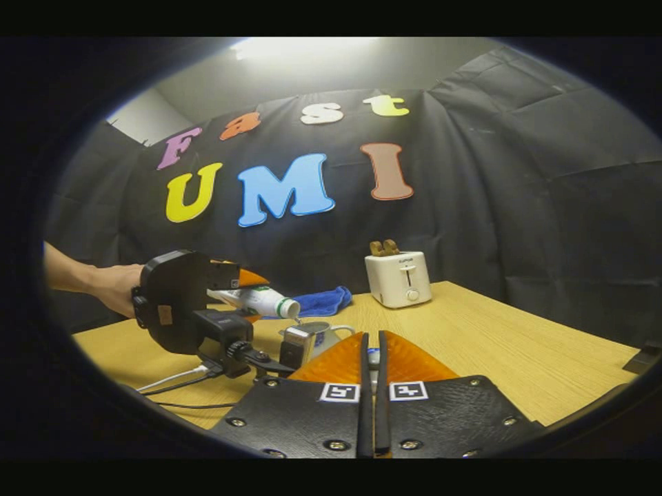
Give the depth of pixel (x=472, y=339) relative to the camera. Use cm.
approx. 25.8 centimeters

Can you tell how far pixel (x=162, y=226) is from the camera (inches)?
approx. 32.5 inches

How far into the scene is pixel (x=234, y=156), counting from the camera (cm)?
approx. 82.0 centimeters

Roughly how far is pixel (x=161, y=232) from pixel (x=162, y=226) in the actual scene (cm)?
approx. 3.2 centimeters

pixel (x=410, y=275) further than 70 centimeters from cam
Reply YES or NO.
NO

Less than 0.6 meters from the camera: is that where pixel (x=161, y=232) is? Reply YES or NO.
NO

